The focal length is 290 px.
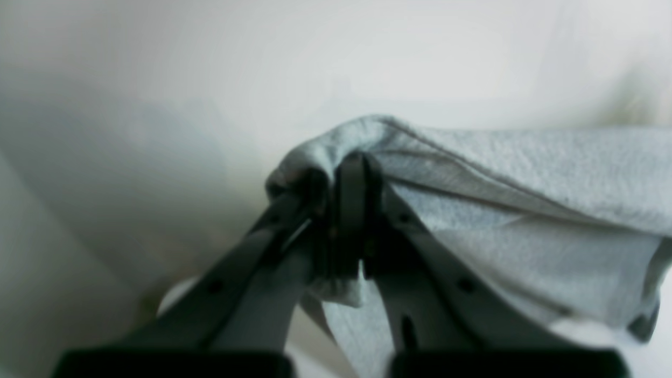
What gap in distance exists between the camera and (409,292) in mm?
77

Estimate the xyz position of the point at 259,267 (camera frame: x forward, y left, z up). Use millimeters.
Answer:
(70, 18, -19)

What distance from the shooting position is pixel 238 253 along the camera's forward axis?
0.240 ft

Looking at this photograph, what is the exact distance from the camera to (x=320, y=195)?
0.099 m

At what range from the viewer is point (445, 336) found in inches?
2.37

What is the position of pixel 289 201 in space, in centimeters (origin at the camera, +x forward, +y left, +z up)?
(9.8, 1.5, -0.4)

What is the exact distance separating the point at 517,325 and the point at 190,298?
6.4 cm

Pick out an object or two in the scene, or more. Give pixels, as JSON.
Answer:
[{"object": "T-shirt", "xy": [531, 172]}]

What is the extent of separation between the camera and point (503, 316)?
55 millimetres

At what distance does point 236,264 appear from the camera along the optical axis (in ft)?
0.228

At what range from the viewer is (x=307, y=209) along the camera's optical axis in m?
0.095

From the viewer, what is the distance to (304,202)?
9.8 cm
